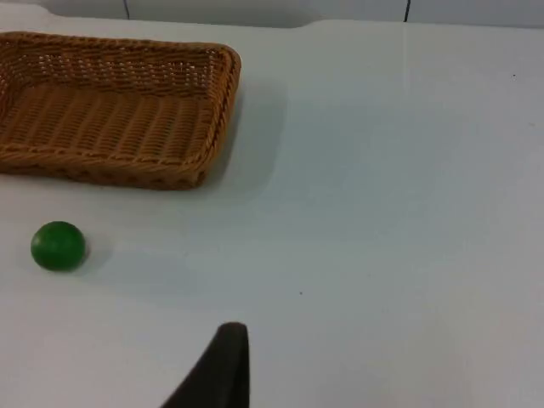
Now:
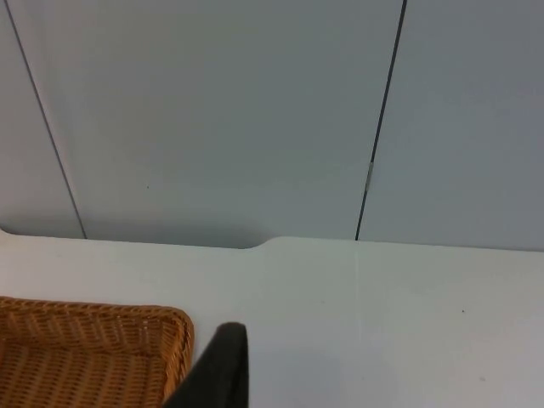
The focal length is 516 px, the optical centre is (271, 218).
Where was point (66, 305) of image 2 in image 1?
[116, 41]
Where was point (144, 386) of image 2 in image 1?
[192, 119]
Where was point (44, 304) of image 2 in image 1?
[96, 40]
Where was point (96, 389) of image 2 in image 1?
[147, 120]
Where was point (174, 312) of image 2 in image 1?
[222, 47]
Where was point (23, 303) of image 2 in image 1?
[76, 38]
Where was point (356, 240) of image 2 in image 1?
[404, 21]
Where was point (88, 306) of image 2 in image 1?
[138, 41]
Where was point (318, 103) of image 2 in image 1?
out of view
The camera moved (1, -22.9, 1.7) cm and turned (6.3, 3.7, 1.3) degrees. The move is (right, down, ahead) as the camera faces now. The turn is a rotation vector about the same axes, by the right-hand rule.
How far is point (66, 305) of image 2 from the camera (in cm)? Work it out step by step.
In image 1: (116, 41)
Lens distortion: small
With the camera's turn undone = (116, 41) rotated by (-6.3, -3.7, -1.3) degrees = (81, 103)
Parallax in y = 103 - 305 = -202 px
Pixels from centre = 103 - 218 = -115 px
Depth = (focal length * move down - pixels from centre * move ahead) / parallax = (516 * (-22.9) - (-115) * 1.7) / (-202) = (-11816.4 - (-195.5)) / (-202) = -11620.9 / (-202) = 57.5 cm
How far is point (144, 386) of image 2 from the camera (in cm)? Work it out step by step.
In image 1: (192, 119)
Lens distortion: small
With the camera's turn undone = (192, 119) rotated by (-6.3, -3.7, -1.3) degrees = (157, 178)
Parallax in y = 178 - 386 = -208 px
Pixels from centre = 178 - 218 = -40 px
Depth = (focal length * move down - pixels from centre * move ahead) / parallax = (516 * (-22.9) - (-40) * 1.7) / (-208) = (-11816.4 - (-68)) / (-208) = -11748.4 / (-208) = 56.5 cm
